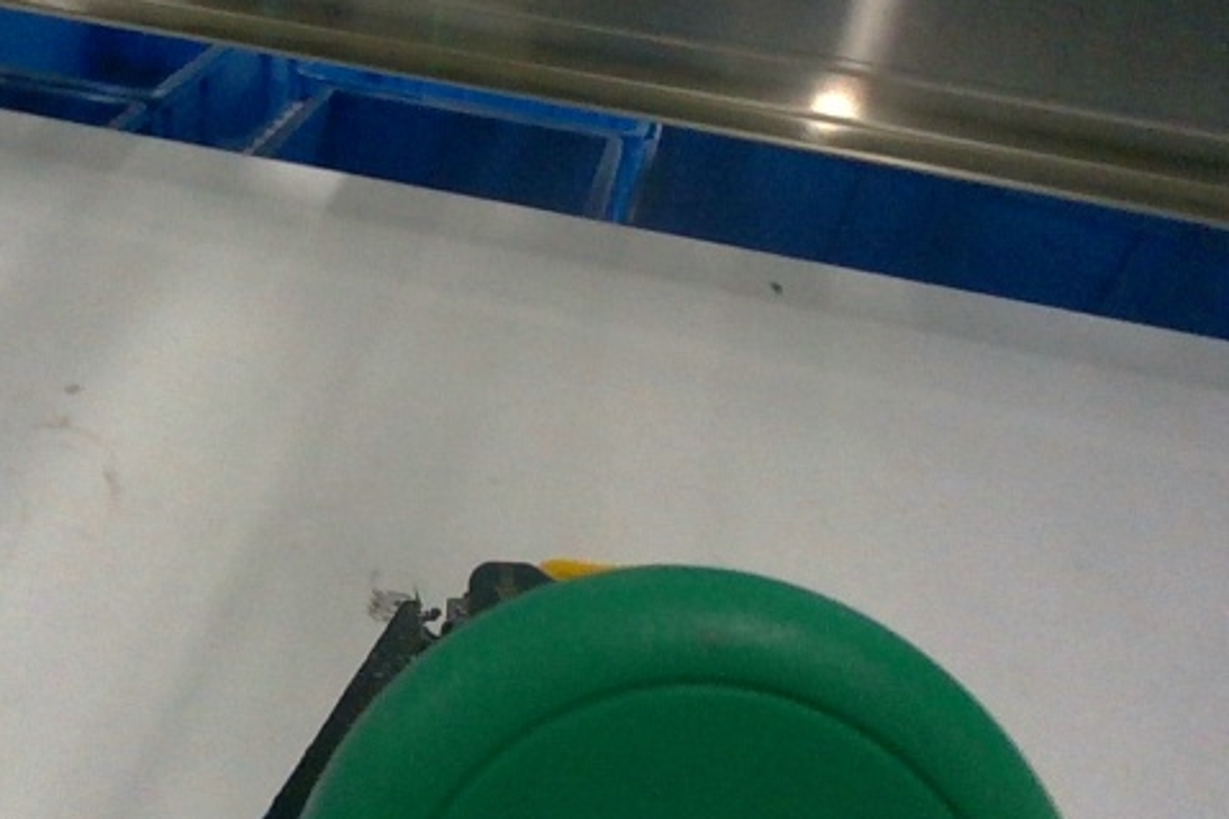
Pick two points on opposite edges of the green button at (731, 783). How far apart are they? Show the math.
True span: about 4.8 cm
Opposite edges: (316, 783), (1040, 783)
Span in the image = 1040 - 316 = 724 px
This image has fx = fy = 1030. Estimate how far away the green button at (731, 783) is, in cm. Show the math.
Distance = focal length * true span / span in the image = 1030 * 4.8 / 724 = 6.8 cm
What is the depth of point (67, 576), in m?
0.338
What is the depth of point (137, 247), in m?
0.463
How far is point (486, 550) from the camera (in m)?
0.358
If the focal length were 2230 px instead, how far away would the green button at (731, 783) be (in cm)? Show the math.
Distance = focal length * true span / span in the image = 2230 * 4.8 / 724 = 14.8 cm
